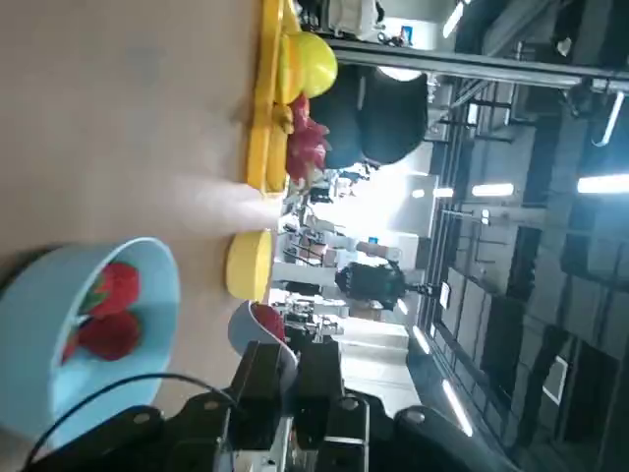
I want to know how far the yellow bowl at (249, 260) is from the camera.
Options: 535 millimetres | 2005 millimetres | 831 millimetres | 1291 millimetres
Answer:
535 millimetres
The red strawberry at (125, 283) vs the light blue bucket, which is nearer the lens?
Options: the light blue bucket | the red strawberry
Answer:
the light blue bucket
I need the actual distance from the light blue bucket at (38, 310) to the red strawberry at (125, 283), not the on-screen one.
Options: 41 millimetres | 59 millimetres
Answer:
59 millimetres
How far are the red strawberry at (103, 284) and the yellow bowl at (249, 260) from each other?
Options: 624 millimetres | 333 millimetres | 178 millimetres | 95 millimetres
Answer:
333 millimetres
